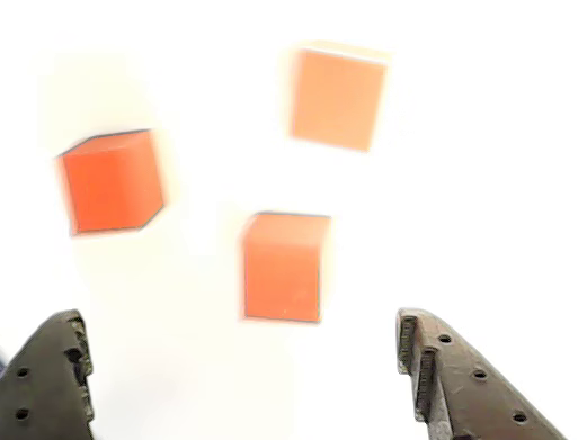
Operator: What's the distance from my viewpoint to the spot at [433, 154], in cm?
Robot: 16 cm.
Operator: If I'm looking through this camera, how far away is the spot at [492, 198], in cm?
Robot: Around 16 cm.
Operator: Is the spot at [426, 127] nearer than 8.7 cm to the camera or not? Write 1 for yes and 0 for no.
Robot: 0
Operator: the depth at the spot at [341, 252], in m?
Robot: The spot at [341, 252] sits about 0.17 m away.
